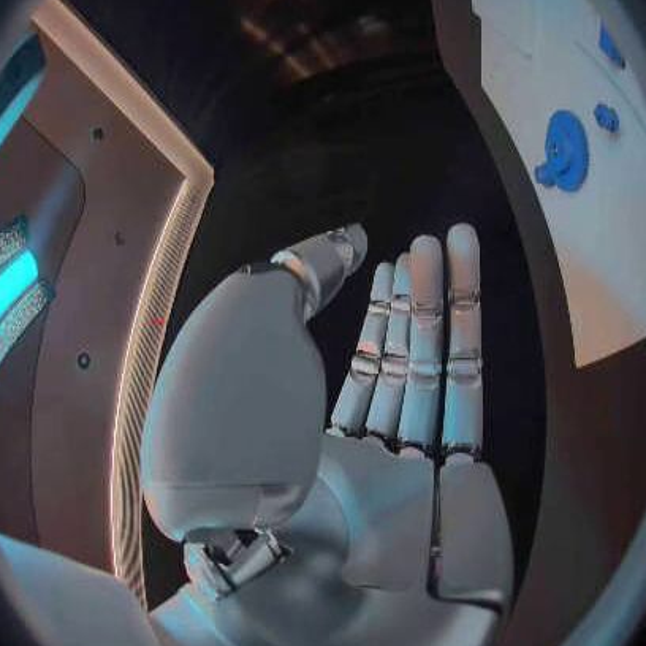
What's the depth of the surface at (163,249) in this frame? Use metres. No need to be exact.
=> around 1.2m
Give me the depth of the surface at (140,333). Use metres. No need to be exact.
=> around 1.1m
Estimate the true distance between the surface at (140,333) and the surface at (178,214). Use metres. No need to be exact.
=> around 0.7m
What's the as-the-crow-flies distance from the surface at (192,157) to the surface at (144,339)? Use metres. No need to be exact.
=> around 1.2m
